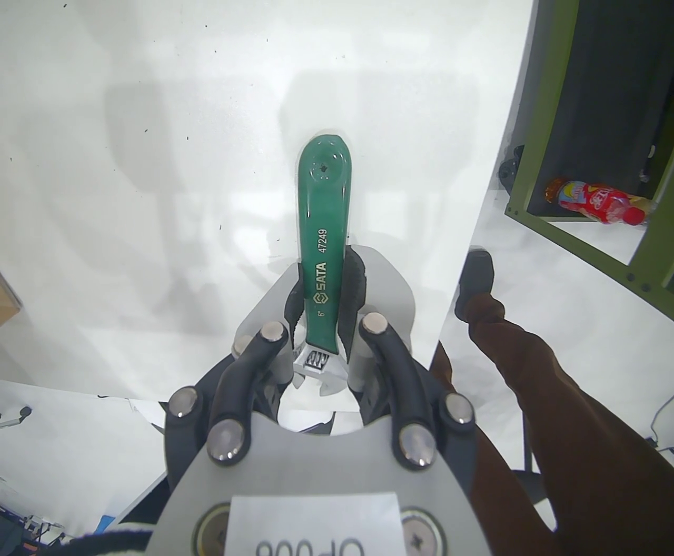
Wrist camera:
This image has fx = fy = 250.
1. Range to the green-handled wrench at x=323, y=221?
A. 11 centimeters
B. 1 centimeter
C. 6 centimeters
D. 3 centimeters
A
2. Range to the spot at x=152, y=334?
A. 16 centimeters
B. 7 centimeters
A
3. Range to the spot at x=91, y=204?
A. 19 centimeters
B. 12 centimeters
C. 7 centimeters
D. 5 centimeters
B
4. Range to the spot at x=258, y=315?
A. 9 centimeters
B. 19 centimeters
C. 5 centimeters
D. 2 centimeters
A
